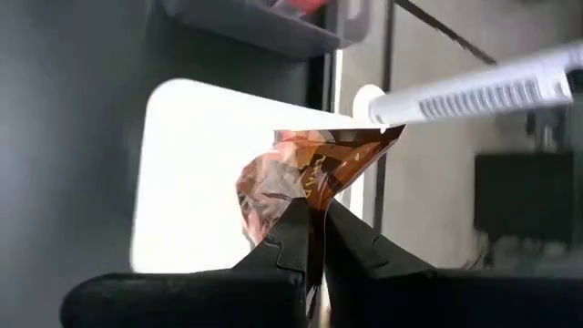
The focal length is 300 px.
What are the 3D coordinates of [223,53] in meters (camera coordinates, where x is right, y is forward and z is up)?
(-0.067, 0.302, 0.111)

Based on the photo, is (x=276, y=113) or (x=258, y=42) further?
(x=258, y=42)

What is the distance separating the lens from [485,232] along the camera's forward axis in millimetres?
2148

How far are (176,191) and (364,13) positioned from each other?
25.2 centimetres

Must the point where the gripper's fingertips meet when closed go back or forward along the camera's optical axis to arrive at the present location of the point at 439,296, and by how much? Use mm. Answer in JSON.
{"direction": "back", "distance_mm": 74}

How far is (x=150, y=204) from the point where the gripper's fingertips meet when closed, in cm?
12.7

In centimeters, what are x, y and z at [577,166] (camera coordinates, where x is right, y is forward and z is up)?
(172.4, 176.0, -2.3)

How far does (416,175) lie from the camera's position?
1814mm

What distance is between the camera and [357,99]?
60.31 inches

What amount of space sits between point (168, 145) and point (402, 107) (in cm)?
134.5

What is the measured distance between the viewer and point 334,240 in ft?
0.259

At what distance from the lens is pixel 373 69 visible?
5.379 feet

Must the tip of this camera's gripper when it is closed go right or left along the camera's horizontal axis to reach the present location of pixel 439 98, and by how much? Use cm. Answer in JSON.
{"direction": "right", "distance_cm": 61.0}

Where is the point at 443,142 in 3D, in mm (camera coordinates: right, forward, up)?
(1035, 1990, 134)

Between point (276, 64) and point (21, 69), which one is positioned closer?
point (21, 69)

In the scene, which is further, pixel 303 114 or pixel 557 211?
pixel 557 211

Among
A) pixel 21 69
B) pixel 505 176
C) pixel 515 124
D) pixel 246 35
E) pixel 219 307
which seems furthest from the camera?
pixel 515 124

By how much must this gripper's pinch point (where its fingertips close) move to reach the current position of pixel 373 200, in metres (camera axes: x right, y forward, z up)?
(0.443, 1.489, -0.188)

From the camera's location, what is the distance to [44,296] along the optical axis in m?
0.220

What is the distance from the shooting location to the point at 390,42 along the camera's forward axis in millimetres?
1722

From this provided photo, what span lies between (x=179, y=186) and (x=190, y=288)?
6.99 inches

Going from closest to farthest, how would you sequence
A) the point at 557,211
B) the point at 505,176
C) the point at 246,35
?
the point at 246,35 → the point at 557,211 → the point at 505,176

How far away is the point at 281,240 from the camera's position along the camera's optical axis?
0.071 m

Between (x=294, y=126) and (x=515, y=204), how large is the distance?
2.340 m

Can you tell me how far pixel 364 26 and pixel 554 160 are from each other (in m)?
2.223

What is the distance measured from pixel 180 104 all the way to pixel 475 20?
2823 millimetres

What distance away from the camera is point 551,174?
1846mm
